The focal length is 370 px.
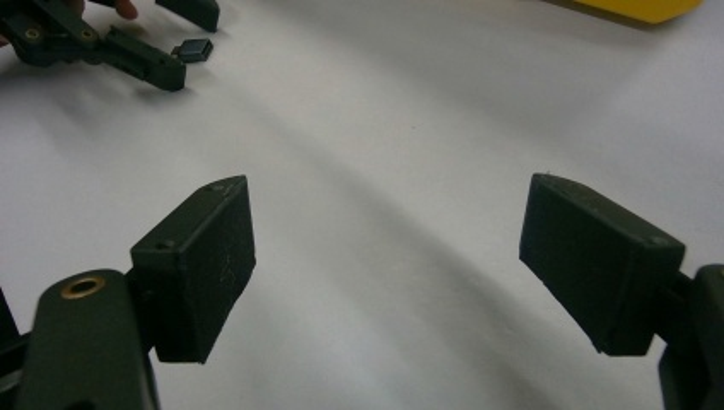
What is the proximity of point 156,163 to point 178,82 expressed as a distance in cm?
5.3

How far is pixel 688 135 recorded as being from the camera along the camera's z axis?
0.143m

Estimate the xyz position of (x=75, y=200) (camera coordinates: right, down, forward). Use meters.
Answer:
(-0.152, -0.002, 0.196)

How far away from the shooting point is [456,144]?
0.165m

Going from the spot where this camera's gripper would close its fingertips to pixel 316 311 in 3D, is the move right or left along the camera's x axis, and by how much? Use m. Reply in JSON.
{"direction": "left", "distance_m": 0.026}

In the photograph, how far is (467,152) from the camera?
16.1cm

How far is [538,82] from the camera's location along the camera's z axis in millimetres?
172

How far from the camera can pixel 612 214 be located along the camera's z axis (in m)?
0.076

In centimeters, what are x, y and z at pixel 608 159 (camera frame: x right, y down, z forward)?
(9.8, -1.8, 14.6)

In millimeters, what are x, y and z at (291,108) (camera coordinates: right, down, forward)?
(-37, -51, 197)

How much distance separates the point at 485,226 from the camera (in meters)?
0.143

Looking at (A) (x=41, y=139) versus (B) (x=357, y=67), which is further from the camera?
(A) (x=41, y=139)

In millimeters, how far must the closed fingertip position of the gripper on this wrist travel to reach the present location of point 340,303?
45

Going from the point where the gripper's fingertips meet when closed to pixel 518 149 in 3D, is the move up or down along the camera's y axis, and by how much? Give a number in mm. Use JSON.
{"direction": "up", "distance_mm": 30}

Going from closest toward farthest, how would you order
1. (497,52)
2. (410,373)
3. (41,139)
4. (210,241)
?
(210,241) → (410,373) → (497,52) → (41,139)

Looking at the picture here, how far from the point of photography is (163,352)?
0.073m

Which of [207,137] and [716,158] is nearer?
[716,158]

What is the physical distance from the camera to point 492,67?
0.182m

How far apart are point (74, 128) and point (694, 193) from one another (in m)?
0.315

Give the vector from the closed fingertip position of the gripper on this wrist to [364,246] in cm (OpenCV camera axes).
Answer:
(-0.8, 1.0, 3.7)

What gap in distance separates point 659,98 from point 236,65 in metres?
0.217

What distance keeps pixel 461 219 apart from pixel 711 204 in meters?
0.085

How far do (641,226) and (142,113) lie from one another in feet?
0.806

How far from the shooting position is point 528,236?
9.9cm

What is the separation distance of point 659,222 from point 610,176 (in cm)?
2.3

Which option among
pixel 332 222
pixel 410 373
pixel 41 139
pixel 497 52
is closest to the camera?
pixel 410 373

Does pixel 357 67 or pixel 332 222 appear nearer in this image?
pixel 332 222
